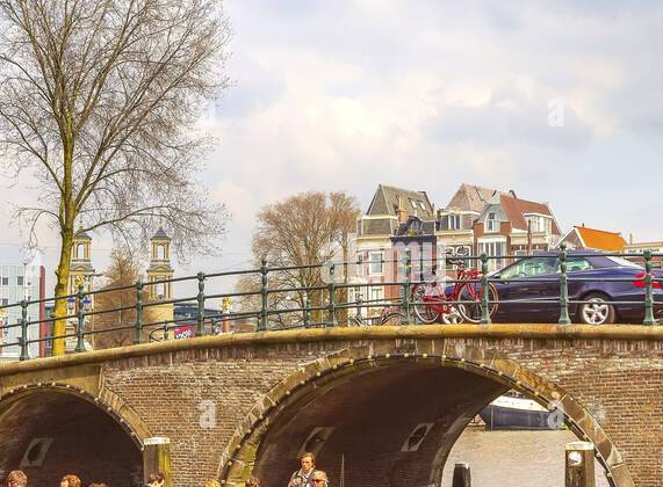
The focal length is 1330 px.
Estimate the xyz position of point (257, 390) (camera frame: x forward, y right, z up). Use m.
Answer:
(23.07, -1.29, -2.55)

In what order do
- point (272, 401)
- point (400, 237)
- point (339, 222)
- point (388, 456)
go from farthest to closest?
point (339, 222), point (400, 237), point (388, 456), point (272, 401)

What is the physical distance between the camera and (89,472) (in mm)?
30020

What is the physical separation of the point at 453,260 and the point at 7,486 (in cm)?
1256

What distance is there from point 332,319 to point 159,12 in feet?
36.6

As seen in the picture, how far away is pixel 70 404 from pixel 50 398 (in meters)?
0.97

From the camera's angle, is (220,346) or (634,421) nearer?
(634,421)

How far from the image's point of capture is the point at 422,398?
26875 mm

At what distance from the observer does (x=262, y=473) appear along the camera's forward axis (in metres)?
23.9

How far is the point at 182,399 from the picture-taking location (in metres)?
23.9

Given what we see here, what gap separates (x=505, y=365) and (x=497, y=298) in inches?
95.1

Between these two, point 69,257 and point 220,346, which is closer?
point 220,346

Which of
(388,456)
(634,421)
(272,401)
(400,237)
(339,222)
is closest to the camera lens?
(634,421)

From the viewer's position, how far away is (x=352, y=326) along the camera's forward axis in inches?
887

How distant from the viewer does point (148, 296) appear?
62.5 meters

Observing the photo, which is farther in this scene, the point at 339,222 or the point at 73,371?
the point at 339,222

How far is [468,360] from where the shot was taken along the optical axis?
21.1 metres

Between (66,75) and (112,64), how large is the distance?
1.11 metres

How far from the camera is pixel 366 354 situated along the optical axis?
21.9m

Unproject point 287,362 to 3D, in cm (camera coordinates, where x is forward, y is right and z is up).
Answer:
(2280, -76, -205)

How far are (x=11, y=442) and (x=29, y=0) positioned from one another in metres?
11.2

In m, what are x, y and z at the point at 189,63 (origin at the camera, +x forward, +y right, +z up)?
(33.09, -3.46, 4.41)

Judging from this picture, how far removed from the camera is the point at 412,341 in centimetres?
2161
